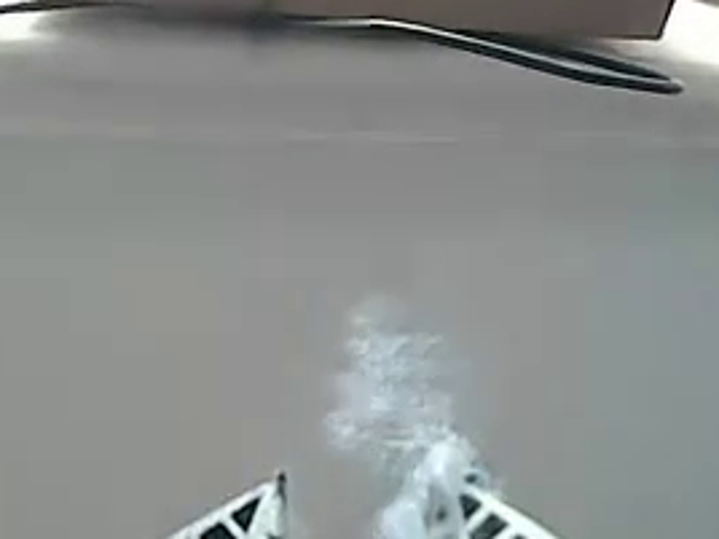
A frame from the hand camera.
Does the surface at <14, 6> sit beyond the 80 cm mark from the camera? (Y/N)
N.
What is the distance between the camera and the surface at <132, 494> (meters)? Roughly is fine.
0.41
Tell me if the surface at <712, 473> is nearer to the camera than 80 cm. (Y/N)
Y.
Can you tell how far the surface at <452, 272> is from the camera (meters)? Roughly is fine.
0.40
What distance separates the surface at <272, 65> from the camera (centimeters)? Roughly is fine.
32
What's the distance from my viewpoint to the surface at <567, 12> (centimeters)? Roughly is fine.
34
